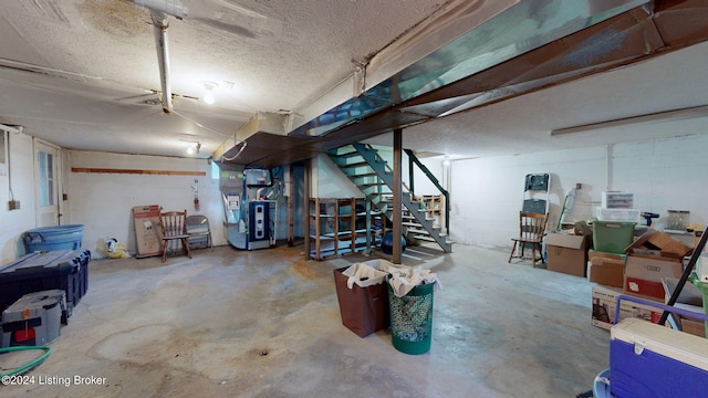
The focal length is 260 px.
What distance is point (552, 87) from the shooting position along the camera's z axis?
215 centimetres

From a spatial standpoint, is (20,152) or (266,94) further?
(20,152)

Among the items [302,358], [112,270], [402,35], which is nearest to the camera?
[402,35]

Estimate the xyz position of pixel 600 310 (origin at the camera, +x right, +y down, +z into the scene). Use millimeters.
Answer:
(2337, 1056, 2488)

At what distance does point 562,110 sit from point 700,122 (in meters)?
2.10

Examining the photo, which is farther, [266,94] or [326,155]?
[326,155]

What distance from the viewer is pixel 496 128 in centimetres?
349

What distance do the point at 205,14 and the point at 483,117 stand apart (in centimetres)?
282

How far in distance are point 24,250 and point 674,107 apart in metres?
7.86

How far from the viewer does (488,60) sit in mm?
1326

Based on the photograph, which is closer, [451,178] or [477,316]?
[477,316]

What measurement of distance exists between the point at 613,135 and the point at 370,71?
166 inches

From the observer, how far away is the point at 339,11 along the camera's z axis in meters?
1.23

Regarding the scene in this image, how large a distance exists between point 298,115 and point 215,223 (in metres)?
4.67

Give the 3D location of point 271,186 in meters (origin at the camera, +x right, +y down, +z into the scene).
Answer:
(-2.05, -0.32, 6.52)

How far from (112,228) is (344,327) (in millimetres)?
5566

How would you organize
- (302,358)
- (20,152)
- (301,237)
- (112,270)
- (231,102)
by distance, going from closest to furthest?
(302,358)
(231,102)
(20,152)
(112,270)
(301,237)

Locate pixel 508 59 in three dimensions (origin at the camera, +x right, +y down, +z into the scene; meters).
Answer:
(0.79, -0.72, 1.35)

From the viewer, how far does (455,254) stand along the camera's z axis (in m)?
5.37

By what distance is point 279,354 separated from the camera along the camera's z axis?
2.09 metres

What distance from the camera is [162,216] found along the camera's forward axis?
210 inches

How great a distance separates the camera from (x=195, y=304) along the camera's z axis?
9.82ft

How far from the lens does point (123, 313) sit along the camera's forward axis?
277cm
